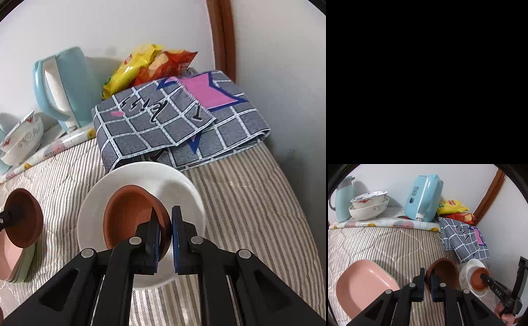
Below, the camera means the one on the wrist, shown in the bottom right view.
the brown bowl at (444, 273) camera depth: 140 millimetres.
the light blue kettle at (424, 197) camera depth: 184 millimetres.
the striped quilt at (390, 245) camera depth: 218 millimetres.
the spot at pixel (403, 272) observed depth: 186 millimetres.
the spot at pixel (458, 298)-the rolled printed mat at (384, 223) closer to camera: The spot at pixel (458, 298).
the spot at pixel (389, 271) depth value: 175 millimetres.
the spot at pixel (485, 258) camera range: 294 millimetres.
